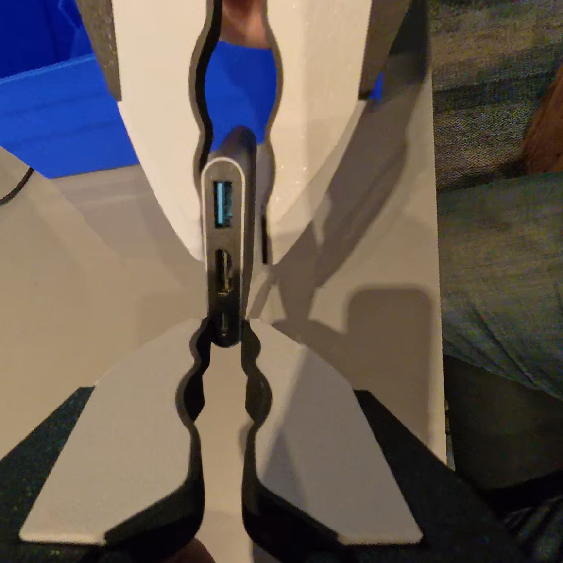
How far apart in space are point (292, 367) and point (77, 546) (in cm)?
6.3

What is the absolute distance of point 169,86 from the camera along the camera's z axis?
122 millimetres

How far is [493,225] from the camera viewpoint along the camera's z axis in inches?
16.36

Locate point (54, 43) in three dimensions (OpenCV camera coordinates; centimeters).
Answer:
(-21.6, -21.5, 38.6)

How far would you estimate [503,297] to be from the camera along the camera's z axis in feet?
1.32

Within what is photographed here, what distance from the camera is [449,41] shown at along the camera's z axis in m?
1.33

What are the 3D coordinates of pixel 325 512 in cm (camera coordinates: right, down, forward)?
(0.7, 4.0, 6.2)

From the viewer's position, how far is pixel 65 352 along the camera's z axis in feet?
0.93

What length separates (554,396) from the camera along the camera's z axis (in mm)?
424

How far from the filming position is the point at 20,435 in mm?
260

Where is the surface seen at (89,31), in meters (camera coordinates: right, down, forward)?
(-0.055, -0.068, 0.117)

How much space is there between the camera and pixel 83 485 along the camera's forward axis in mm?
60

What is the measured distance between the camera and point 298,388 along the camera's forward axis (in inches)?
3.65
